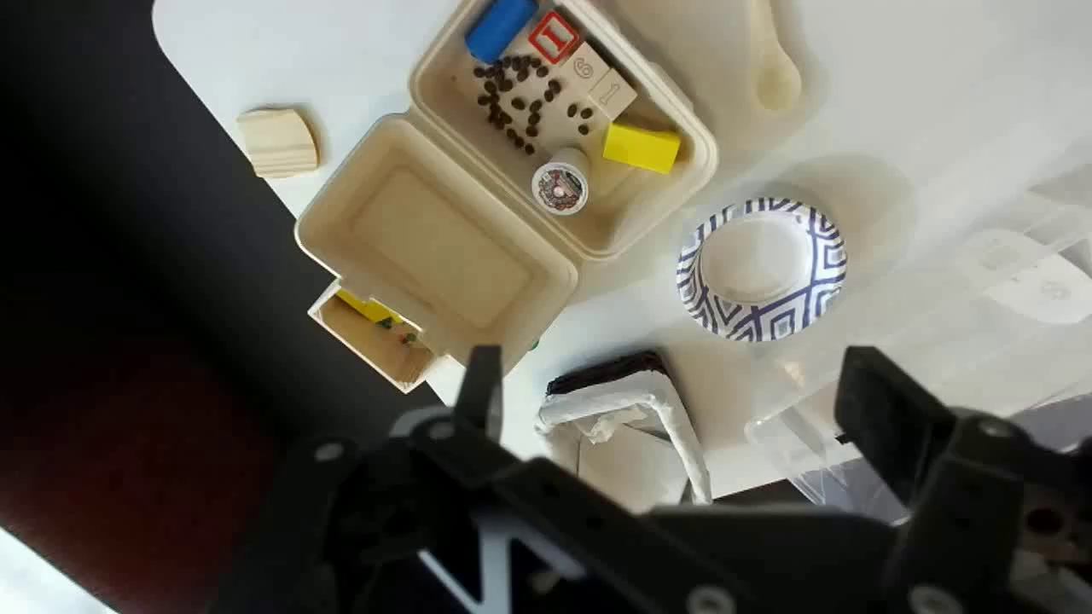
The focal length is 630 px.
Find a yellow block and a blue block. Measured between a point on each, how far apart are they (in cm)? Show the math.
Yellow block: at (642, 147), depth ≈ 53.1 cm
Blue block: at (502, 26), depth ≈ 49.5 cm
Difference in the image plane ≈ 14.5 cm
Depth difference = 53.1 − 49.5 = 3.6 cm
Distance = √(difference in the image plane² + depth difference²) = √(14.5² + 3.6²) = 14.9 cm
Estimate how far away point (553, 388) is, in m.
0.71
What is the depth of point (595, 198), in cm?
59.5
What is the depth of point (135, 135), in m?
0.90
